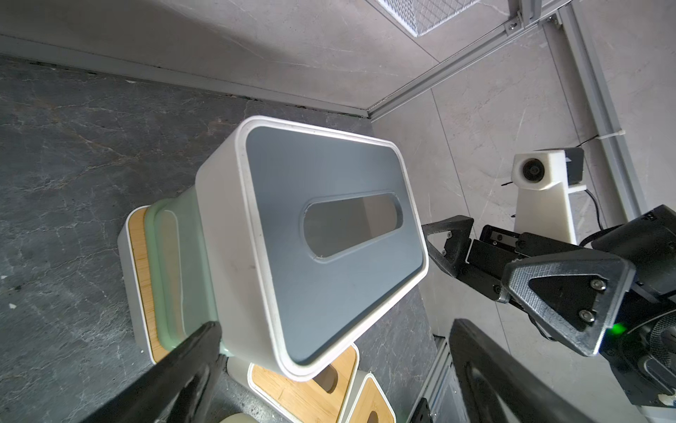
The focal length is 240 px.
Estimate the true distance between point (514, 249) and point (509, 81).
524mm.
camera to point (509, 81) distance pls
570mm.
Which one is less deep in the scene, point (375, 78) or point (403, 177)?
Point (403, 177).
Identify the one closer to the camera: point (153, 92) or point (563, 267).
Point (563, 267).
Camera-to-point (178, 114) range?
333mm.
